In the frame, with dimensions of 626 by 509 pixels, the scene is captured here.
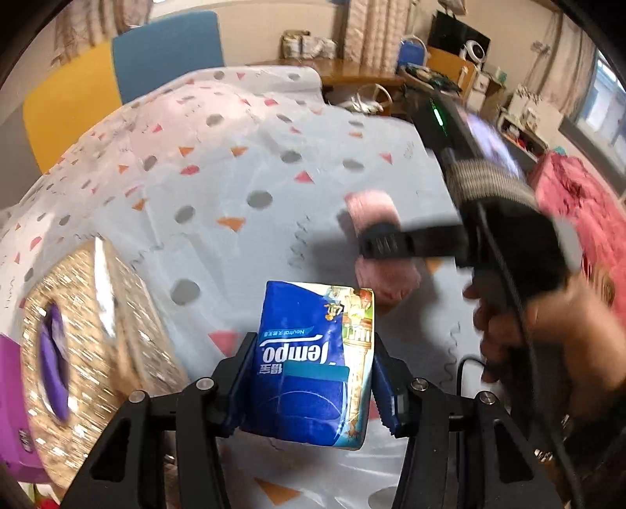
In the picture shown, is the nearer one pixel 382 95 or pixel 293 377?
pixel 293 377

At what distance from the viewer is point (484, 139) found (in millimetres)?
103

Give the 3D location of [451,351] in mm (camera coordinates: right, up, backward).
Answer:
(140, -77, -201)

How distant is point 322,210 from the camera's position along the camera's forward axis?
0.290 meters

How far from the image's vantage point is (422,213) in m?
0.302

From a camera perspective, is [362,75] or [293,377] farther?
[362,75]

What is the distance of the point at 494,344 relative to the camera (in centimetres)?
10.6

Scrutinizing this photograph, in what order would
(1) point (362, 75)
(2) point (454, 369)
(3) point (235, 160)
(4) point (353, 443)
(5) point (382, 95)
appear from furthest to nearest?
(5) point (382, 95), (1) point (362, 75), (3) point (235, 160), (2) point (454, 369), (4) point (353, 443)

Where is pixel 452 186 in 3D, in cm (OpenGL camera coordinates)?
(6.9, 4.3, -9.8)

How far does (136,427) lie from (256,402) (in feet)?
0.166

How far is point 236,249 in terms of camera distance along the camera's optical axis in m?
0.252

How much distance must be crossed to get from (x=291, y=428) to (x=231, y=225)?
0.238 metres

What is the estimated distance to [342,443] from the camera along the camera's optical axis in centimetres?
7.7

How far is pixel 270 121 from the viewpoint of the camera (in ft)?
1.221

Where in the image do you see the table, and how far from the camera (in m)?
(235, 188), 0.302 m

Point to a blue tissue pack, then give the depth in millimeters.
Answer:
(313, 368), 91 millimeters

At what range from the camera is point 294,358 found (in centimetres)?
9.3

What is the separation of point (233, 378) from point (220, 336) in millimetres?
135

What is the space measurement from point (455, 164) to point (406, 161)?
1.056 feet
